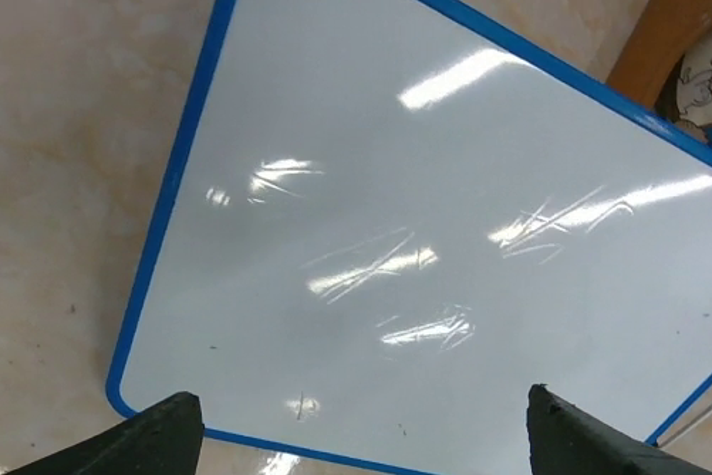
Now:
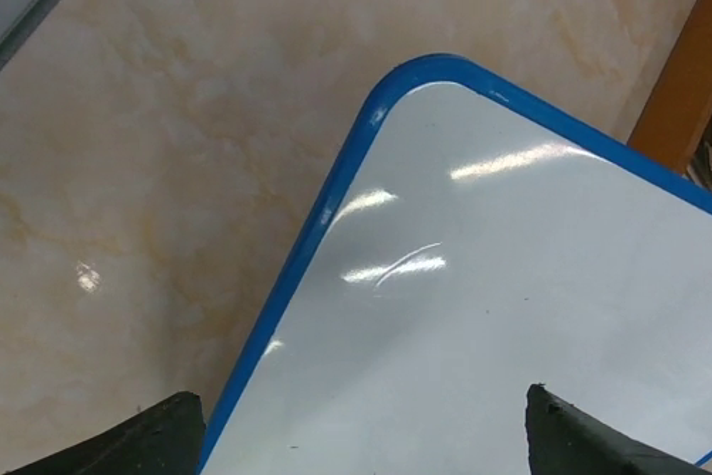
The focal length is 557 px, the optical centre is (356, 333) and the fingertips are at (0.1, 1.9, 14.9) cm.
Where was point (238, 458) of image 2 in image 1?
[154, 351]
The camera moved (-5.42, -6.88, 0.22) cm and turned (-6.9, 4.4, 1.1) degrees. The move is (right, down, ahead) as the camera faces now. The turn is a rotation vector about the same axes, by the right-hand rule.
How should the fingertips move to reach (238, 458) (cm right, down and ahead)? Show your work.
Match in image 1: (154, 351)
Lens distortion: small
Without the rotation = (154, 351) rotated by (6.9, -4.4, -1.1) degrees = (103, 288)
Shift in y = 288 - 458 = -170 px
Pixels from centre = 288 - 333 = -45 px
Depth = (focal length · move down - pixels from centre · move ahead) / shift = (557 · (-6.88) - (-45) · 0.22) / (-170) = (-3832.16 - (-9.9)) / (-170) = -3822.26 / (-170) = 22.5 cm
Right of the camera = (x - centre x) · depth / focal length = (238 - 356) · 22.5 / 557 = -4.8 cm
Down from the camera = (y - centre y) · depth / focal length = (458 - 333) · 22.5 / 557 = 5.0 cm
Offset = (right, down, depth) - fingertips = (-4.8, 5.0, 22.5) - (0.1, 1.9, 14.9) = (-4.9, 3.1, 7.6) cm
Is that point where the fingertips would close? no
